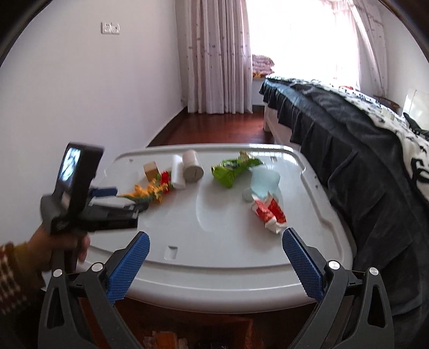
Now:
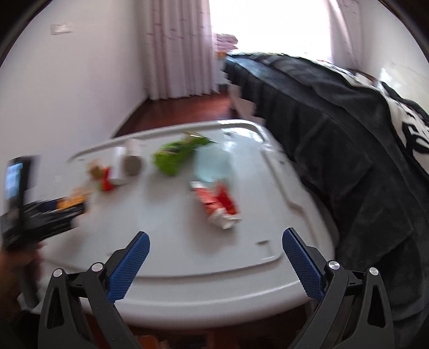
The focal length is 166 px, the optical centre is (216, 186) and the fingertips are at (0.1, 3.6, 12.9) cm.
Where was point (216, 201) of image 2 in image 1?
[269, 211]
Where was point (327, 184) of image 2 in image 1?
[351, 208]
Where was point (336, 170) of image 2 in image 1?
[359, 196]
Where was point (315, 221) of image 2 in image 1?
[340, 235]
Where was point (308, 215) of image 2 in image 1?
[335, 229]
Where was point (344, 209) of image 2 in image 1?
[362, 227]
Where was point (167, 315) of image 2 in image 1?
[225, 298]
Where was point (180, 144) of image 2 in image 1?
[236, 161]
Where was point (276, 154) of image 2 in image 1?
[312, 179]
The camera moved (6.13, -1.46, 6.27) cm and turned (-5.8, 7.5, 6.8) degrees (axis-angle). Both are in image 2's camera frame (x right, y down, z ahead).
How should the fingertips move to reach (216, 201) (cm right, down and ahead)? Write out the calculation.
Match in image 1: (269, 211)
Lens distortion: too large to triangulate
Estimated depth: about 22.8 cm
Right of the camera = (x - centre x) * depth / focal length = (216 - 216) * 22.8 / 166 = 0.0 cm
Down from the camera = (y - centre y) * depth / focal length = (201 - 186) * 22.8 / 166 = 2.1 cm
Offset = (right, down, depth) - fingertips = (0.0, 2.1, 22.8) - (0.1, 3.6, 12.9) = (-0.1, -1.5, 9.9) cm
Would the fingertips close on that exact spot? no
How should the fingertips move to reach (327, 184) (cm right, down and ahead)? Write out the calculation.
Match in image 1: (351, 208)
Lens distortion: too large to triangulate
Estimated depth: about 24.8 cm
Right of the camera: about 20.0 cm
Down from the camera: about -0.4 cm
Offset = (right, down, depth) - fingertips = (20.0, -0.4, 24.8) - (0.1, 3.6, 12.9) = (19.9, -4.0, 11.9) cm
Would the fingertips close on that exact spot? no
